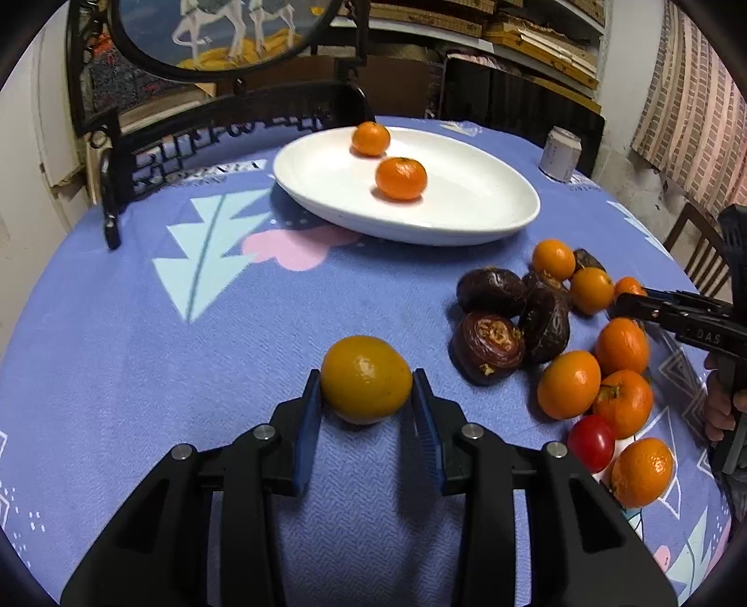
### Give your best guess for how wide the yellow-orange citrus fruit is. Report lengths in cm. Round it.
about 4 centimeters

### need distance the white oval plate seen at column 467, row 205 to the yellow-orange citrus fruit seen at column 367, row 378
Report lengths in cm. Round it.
about 22 centimeters

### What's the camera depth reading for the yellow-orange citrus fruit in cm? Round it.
about 10 centimeters

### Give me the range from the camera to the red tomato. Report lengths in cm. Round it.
about 10 centimeters

